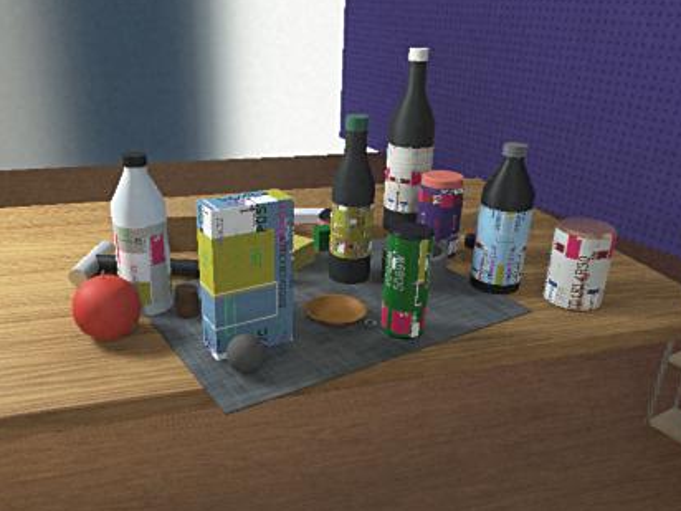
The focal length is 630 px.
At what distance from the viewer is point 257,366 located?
0.670 metres

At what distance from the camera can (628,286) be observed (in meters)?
0.945

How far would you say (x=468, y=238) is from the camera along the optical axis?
1052 millimetres

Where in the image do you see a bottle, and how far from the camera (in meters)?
(503, 225), 0.859 meters

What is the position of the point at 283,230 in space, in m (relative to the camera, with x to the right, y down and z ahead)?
(-0.063, -0.027, 0.692)

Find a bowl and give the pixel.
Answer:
(334, 310)

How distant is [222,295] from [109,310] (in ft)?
0.450

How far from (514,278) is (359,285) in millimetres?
215

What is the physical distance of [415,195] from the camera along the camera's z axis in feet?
3.571

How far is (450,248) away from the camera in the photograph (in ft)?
3.247

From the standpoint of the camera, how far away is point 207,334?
71.6cm

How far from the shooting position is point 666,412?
2232mm

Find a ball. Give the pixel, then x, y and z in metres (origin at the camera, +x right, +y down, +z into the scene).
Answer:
[245, 353], at (-0.100, 0.103, 0.660)

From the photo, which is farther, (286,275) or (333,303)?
(333,303)

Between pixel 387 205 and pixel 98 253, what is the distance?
48.8 cm

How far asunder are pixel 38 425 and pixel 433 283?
0.531m

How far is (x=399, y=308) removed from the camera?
74.9 cm

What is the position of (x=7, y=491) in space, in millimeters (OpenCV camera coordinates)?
(-946, 672, 1724)

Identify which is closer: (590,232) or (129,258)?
(129,258)
